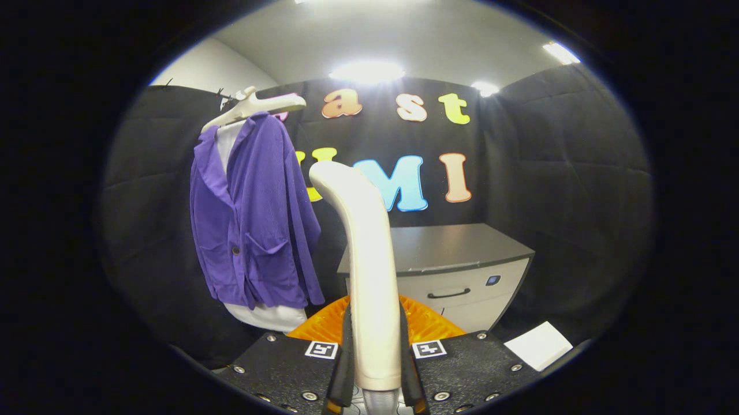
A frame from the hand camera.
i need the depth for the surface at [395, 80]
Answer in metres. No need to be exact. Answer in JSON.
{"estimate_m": 0.89}

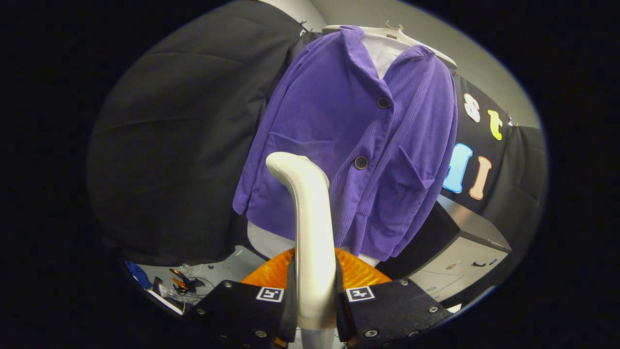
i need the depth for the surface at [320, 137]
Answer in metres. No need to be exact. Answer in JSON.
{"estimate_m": 0.26}

